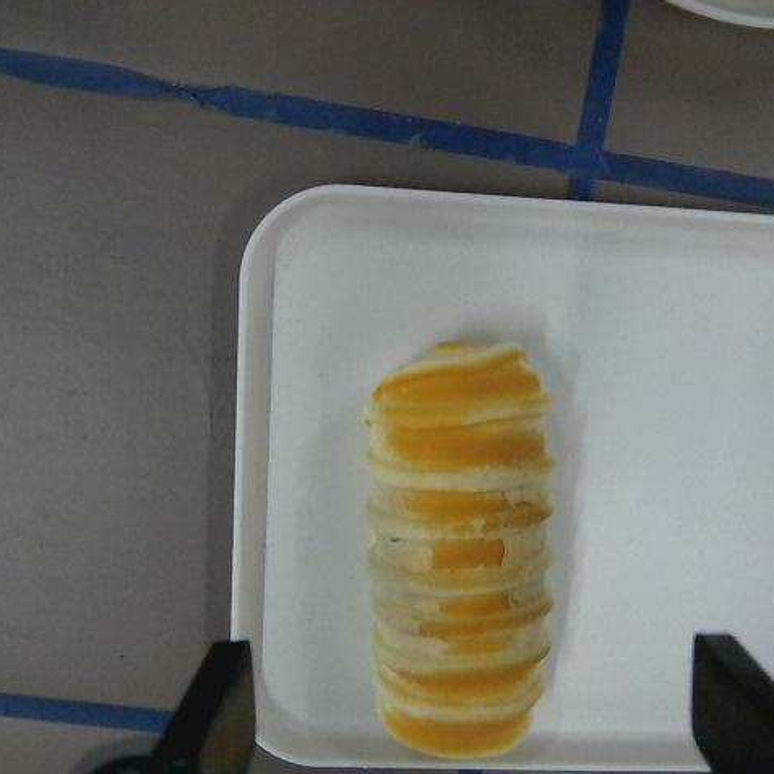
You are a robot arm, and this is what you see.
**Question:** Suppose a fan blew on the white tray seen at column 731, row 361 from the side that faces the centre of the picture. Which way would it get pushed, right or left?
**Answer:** right

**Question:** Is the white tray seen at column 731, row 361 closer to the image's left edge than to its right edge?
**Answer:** no

